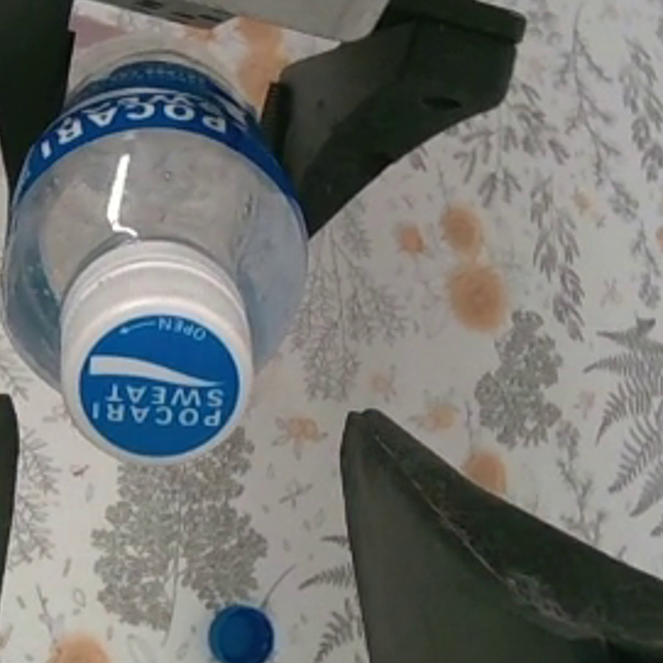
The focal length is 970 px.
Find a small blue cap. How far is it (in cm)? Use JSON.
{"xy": [243, 632], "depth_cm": 47.4}
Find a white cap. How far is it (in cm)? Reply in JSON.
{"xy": [155, 331], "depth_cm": 14.3}
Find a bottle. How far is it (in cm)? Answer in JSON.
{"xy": [155, 236], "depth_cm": 16.6}
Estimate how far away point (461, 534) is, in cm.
9.3
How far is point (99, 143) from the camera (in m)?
0.17
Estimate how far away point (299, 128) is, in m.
0.24
